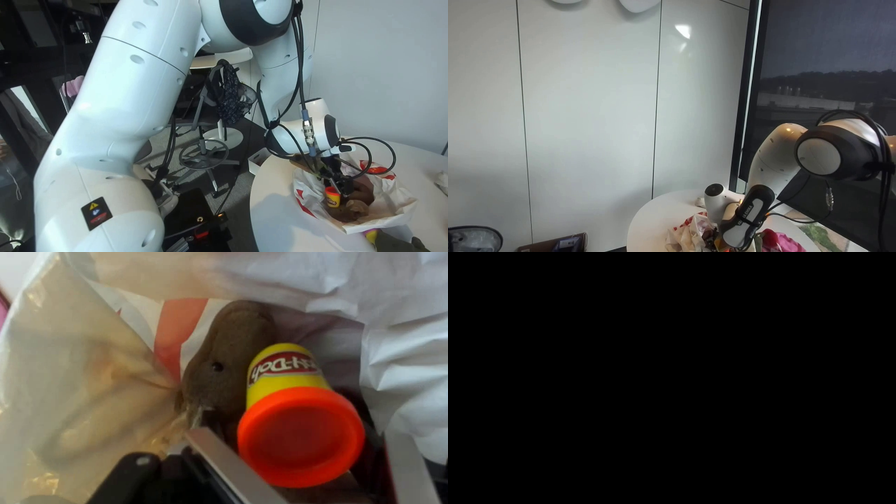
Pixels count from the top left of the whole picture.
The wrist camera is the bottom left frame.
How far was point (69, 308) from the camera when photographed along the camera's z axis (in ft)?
0.538

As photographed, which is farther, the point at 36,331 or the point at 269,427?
the point at 36,331

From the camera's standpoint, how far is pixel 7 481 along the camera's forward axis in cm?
18.5

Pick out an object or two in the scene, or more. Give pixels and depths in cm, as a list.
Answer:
- moose [219,375]: 18.5 cm
- yellow Play-Doh tub [280,383]: 13.4 cm
- crumpled white plastic bag [430,338]: 15.0 cm

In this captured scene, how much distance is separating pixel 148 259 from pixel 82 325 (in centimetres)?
4.8

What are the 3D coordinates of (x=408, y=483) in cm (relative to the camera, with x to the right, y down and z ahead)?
(5.3, 3.0, 9.8)

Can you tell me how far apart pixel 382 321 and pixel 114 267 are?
0.433ft

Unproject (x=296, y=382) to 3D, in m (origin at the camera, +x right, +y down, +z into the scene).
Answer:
(0.028, 0.002, 0.131)

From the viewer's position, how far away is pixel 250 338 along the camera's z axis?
178mm

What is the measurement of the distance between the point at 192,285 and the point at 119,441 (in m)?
0.109

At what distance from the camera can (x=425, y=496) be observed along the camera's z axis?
3.59 inches

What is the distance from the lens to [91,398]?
7.84 inches

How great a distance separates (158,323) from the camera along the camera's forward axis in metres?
0.204

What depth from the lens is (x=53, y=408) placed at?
0.186 metres

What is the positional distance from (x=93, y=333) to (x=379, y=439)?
147mm

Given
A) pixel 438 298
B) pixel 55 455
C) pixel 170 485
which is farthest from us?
pixel 55 455

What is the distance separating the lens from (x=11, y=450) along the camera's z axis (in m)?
0.179
